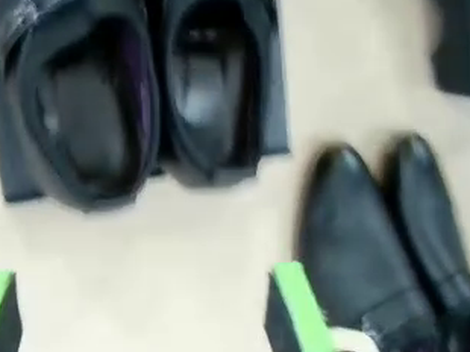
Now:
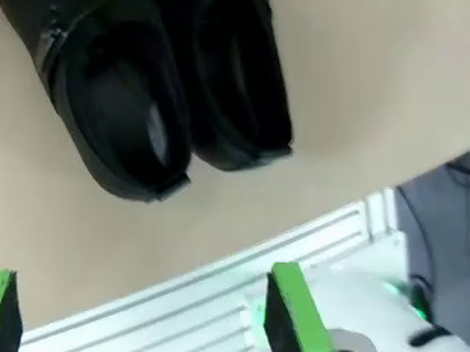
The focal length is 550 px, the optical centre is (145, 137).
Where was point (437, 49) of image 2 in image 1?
out of view
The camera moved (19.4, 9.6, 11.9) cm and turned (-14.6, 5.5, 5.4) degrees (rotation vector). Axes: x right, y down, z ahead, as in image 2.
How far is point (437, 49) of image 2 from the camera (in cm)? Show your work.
Match in image 1: out of view, so can't triangulate
Depth ≈ 49.2 cm
